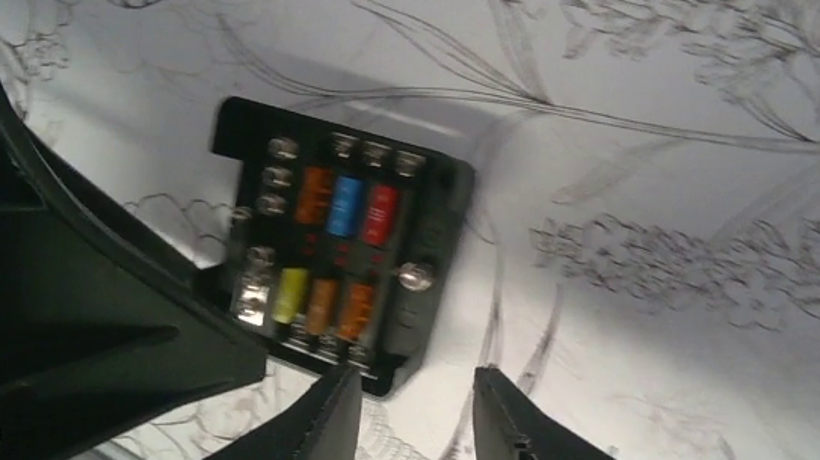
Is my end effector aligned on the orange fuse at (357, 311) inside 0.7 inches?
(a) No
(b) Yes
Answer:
a
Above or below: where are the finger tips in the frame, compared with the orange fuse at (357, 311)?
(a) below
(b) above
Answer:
a
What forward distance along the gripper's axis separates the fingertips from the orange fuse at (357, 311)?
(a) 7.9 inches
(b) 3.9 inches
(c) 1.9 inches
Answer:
c
